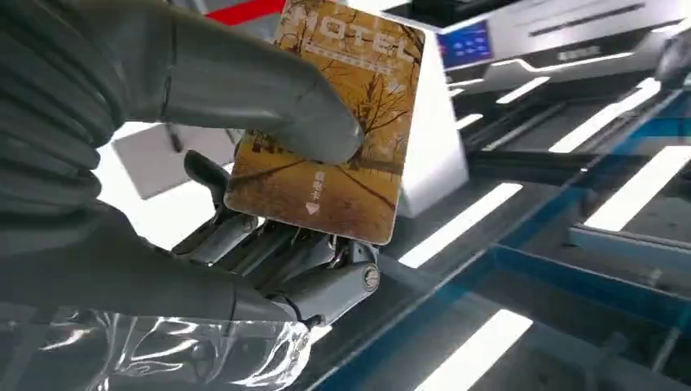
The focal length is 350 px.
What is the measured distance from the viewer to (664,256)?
2.097 meters

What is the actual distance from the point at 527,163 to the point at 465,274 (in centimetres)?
188.4

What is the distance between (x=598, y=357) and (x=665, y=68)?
3640 mm

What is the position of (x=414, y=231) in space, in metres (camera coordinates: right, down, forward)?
(0.648, 0.322, 3.377)

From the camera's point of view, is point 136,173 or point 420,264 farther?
point 420,264

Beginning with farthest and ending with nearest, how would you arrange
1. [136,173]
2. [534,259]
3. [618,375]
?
[534,259]
[618,375]
[136,173]

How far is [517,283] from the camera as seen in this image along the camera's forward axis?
7.992 ft

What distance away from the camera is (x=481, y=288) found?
2474 mm

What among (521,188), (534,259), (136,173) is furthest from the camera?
(521,188)

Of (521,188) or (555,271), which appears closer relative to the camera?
(555,271)

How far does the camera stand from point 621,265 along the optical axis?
2.277 metres

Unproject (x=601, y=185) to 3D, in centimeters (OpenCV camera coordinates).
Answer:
(217.5, -11.0, 297.5)

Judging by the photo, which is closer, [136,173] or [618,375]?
[136,173]

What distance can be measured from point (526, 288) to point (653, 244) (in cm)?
77.5

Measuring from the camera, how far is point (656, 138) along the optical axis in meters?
3.360

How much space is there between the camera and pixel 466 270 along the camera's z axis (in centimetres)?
240.3

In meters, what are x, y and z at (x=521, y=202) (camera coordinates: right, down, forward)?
(1.495, 0.037, 3.007)

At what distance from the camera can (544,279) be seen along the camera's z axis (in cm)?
235.3

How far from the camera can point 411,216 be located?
3617 mm

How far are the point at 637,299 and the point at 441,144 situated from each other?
7.023 feet

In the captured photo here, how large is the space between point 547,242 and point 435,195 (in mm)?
1289

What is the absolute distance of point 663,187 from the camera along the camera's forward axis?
2.618 meters

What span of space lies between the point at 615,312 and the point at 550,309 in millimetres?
345
